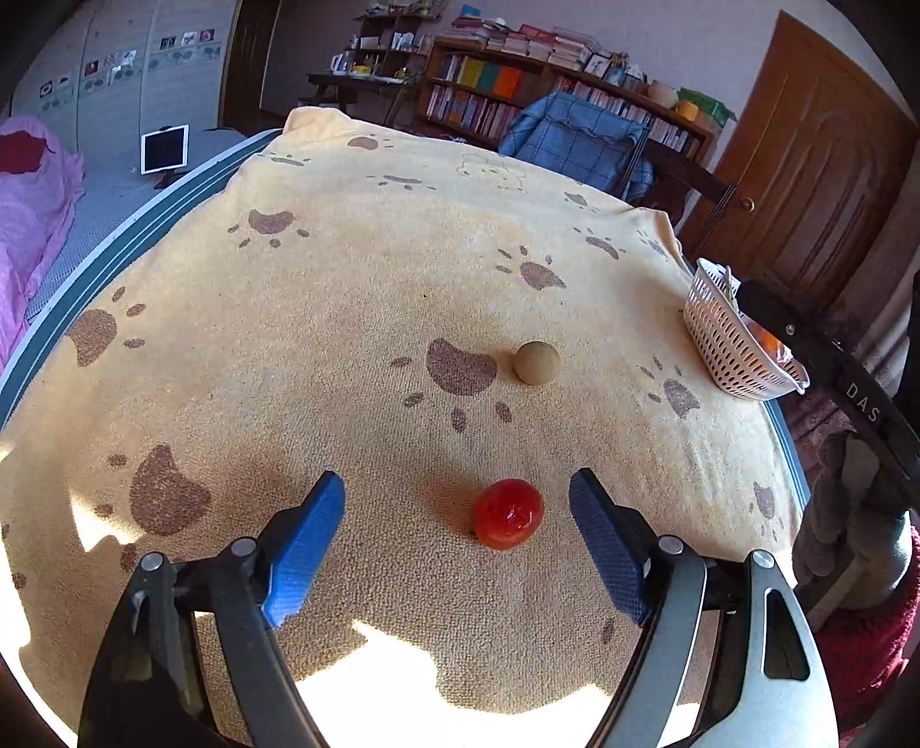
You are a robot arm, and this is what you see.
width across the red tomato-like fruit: 30 mm
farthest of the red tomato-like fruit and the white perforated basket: the white perforated basket
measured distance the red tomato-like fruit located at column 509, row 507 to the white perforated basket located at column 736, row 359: 273 mm
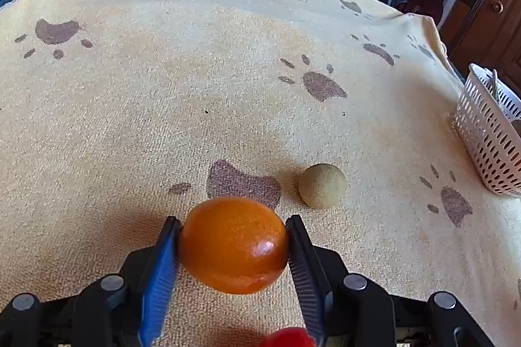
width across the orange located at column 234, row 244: 38 mm
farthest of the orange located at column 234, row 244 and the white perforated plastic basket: the white perforated plastic basket
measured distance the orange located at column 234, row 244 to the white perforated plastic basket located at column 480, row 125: 297 mm
